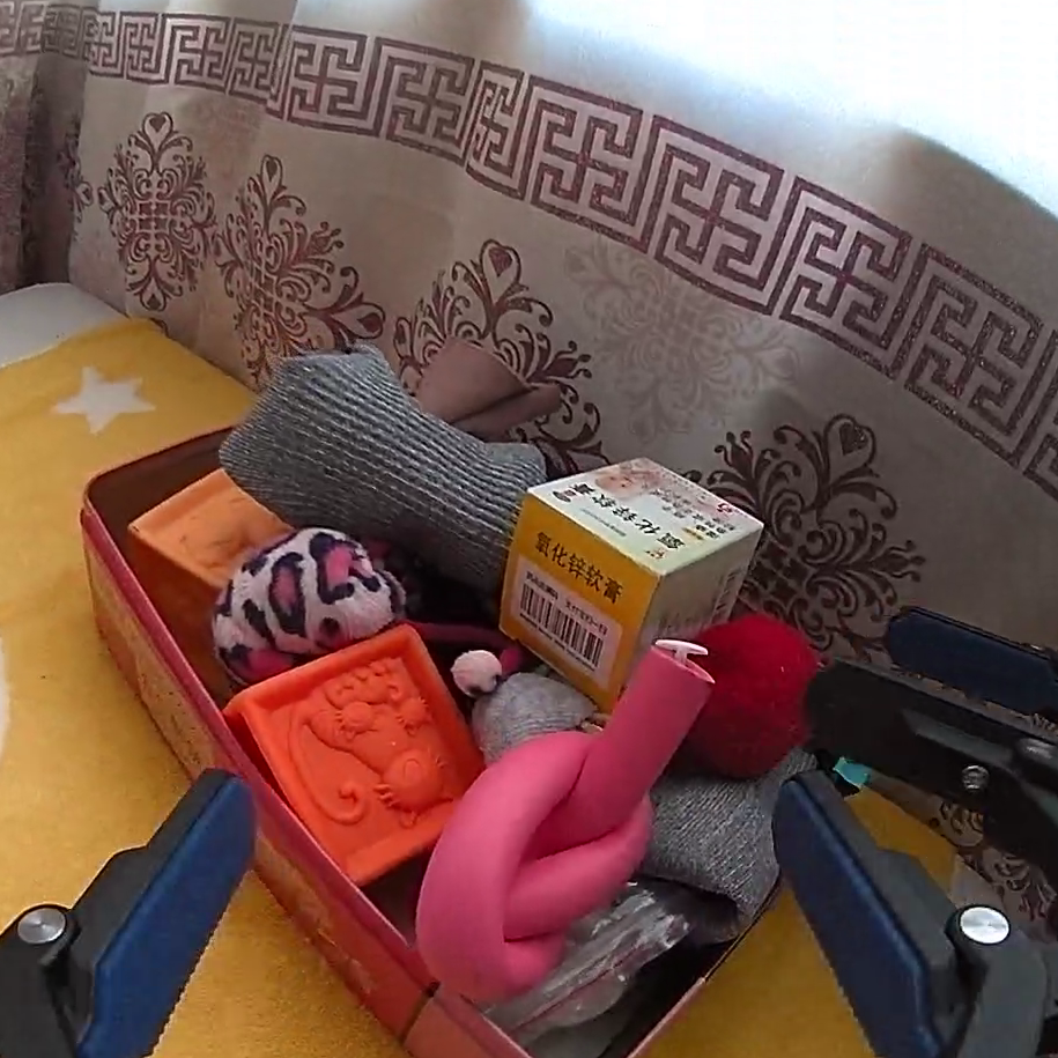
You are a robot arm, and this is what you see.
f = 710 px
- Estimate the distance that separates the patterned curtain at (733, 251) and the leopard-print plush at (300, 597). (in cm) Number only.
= 16.8
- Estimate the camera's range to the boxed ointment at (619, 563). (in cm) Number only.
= 16.2
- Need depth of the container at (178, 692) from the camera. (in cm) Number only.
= 18.1
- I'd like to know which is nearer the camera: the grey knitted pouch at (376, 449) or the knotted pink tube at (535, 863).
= knotted pink tube
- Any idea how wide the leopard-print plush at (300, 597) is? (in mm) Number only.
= 32
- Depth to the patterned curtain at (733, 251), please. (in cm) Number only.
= 20.3
